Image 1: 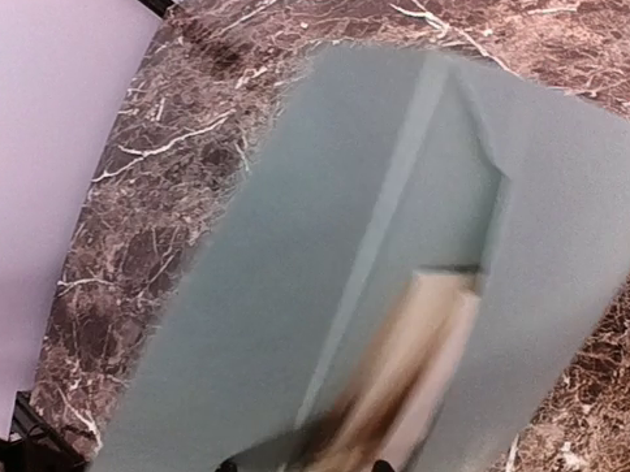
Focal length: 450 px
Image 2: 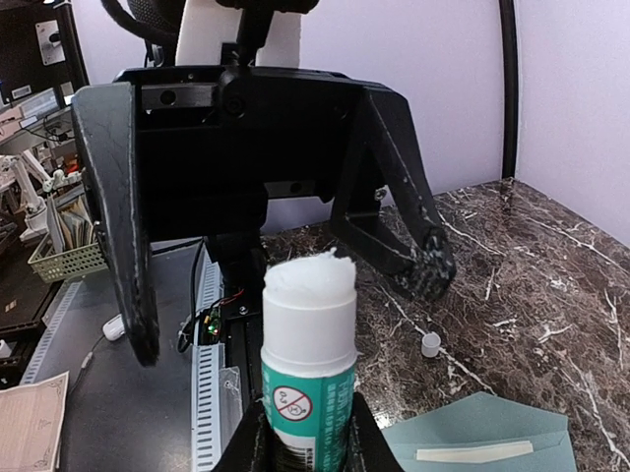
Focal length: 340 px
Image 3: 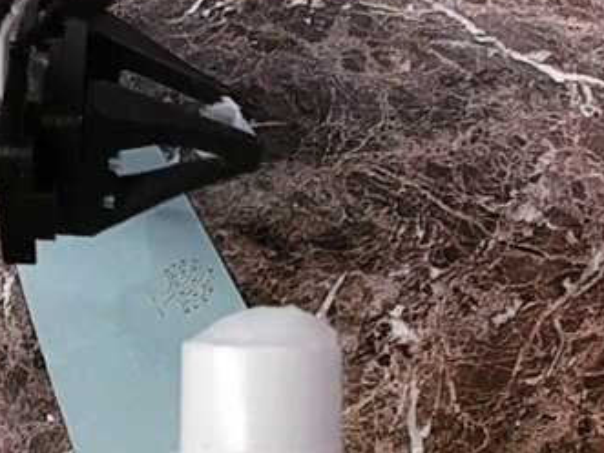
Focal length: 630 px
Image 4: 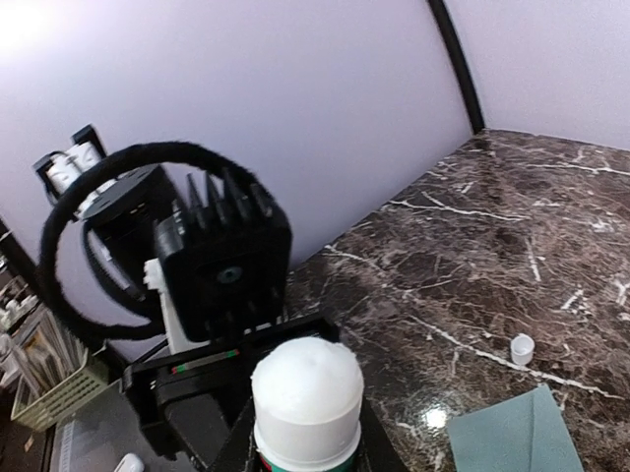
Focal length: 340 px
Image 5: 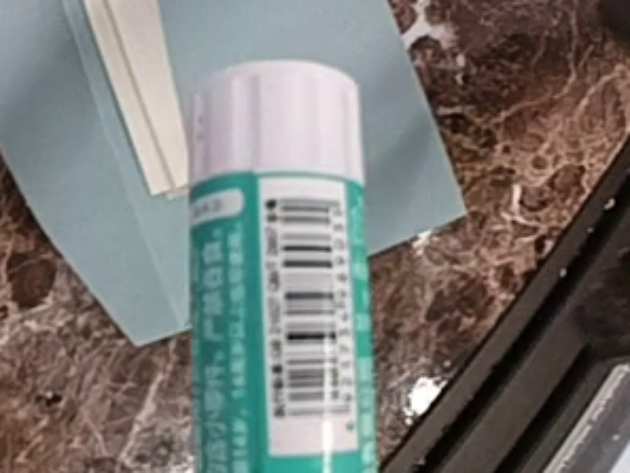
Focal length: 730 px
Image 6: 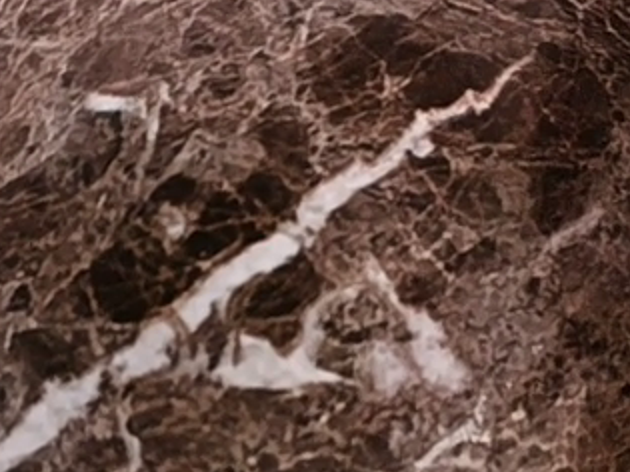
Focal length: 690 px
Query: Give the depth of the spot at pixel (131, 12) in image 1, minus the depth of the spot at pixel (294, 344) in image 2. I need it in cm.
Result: 63.5
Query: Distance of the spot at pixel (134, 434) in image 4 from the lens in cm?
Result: 43.2
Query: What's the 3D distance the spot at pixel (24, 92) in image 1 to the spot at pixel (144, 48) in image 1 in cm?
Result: 25.3
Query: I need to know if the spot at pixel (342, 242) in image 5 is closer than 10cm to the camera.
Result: yes
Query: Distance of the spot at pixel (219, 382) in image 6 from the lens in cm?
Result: 11.0
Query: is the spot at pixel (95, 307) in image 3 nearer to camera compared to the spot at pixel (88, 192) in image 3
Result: no
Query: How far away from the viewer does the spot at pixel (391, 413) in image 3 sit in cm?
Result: 25.4
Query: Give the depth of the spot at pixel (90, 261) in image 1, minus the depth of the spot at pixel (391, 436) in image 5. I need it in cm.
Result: 29.2
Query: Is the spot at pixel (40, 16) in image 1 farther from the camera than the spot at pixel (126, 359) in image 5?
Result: yes
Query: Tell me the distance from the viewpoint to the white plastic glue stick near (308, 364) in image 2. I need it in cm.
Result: 6.6
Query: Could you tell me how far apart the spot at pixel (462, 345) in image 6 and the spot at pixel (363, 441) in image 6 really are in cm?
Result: 2.5
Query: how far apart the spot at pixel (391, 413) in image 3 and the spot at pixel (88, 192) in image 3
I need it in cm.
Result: 15.2
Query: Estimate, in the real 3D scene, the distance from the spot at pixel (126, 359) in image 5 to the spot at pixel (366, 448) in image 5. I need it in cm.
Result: 15.0
